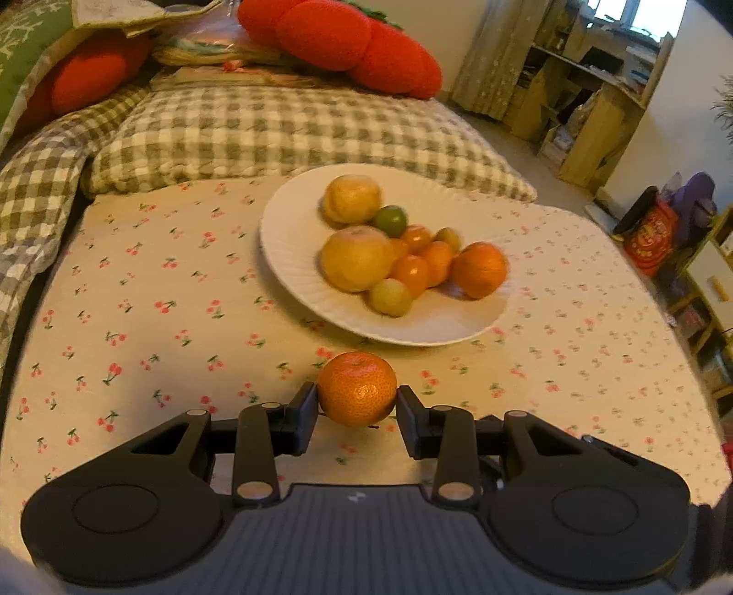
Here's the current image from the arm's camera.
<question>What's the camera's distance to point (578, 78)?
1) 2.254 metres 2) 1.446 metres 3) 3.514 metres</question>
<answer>2) 1.446 metres</answer>
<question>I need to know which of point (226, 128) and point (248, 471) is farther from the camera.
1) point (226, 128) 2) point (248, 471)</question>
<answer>1) point (226, 128)</answer>
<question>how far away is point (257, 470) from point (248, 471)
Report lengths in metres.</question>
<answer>0.002 metres.</answer>
